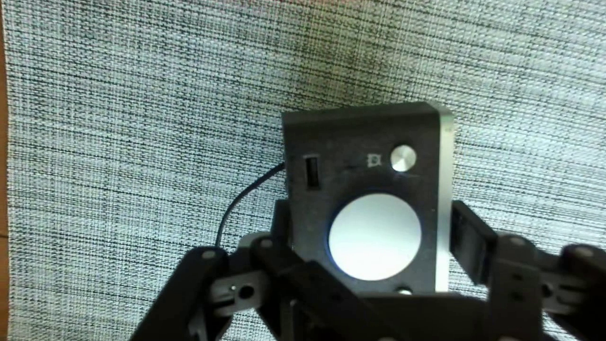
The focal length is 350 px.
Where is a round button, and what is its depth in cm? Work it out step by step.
Location: (375, 228)
Edges: (328, 236), (421, 236)
Apparent size = 421 − 328 = 93 px
True size ≈ 3.9 cm
Distance = focal length × true size ÷ apparent size = 350 × 3.9 ÷ 93 = 14.7 cm
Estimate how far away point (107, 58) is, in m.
0.20
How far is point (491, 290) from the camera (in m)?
0.09
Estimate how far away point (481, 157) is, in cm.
21.5
